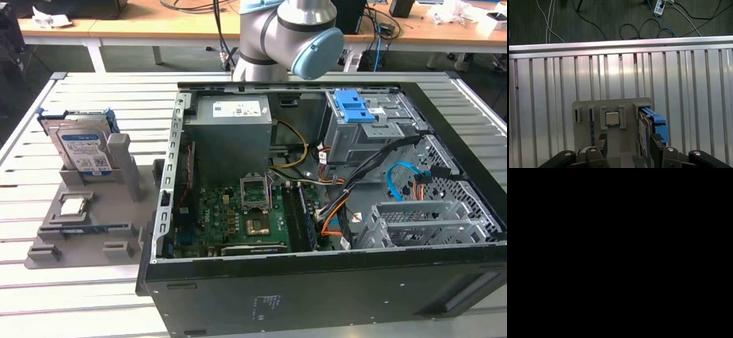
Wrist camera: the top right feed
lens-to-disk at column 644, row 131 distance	27.7cm
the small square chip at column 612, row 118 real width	3.4cm
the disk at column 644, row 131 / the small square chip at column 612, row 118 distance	10.0cm
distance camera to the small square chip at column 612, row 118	35.1cm
